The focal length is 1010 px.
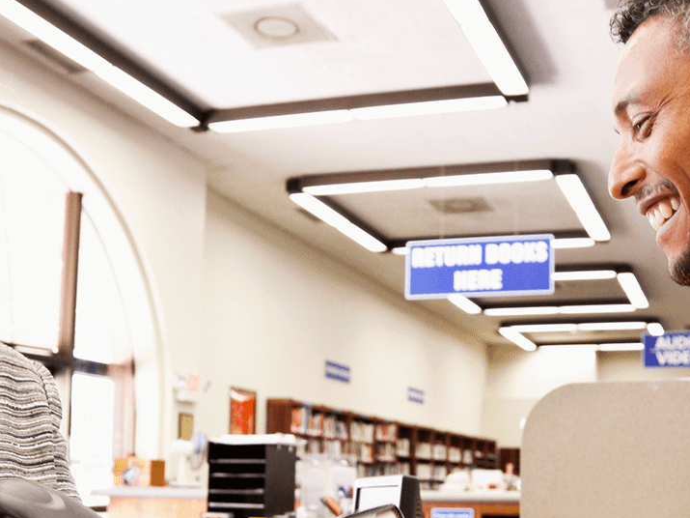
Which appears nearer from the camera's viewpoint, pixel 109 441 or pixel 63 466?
pixel 63 466

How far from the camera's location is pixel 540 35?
590 centimetres

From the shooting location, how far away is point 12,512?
0.84m

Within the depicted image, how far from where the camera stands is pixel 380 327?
1327 centimetres

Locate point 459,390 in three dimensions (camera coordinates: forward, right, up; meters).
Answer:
(16.22, 1.86, -2.13)

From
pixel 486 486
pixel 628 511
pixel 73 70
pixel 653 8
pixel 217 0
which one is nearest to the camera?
pixel 653 8

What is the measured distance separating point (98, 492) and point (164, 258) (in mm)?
2230

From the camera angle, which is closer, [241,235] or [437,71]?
[437,71]

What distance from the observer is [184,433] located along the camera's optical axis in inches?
322

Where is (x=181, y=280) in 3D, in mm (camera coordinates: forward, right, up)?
(8209, -1283, -175)

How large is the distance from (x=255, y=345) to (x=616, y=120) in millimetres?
8991

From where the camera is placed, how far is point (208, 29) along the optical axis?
5970 millimetres

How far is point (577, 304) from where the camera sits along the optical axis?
45.3ft

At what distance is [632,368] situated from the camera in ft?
57.1

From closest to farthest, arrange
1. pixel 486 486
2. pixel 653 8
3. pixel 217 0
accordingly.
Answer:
pixel 653 8
pixel 217 0
pixel 486 486

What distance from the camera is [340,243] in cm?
1125

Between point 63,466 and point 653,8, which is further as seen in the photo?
point 63,466

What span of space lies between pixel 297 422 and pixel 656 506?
26.8ft

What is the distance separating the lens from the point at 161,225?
7992 millimetres

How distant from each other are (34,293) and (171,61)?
1991 mm

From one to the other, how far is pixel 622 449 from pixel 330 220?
7.40 m

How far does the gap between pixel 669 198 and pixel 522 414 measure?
16.9 meters

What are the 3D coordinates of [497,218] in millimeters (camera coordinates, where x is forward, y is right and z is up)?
(9882, 1508, 395)
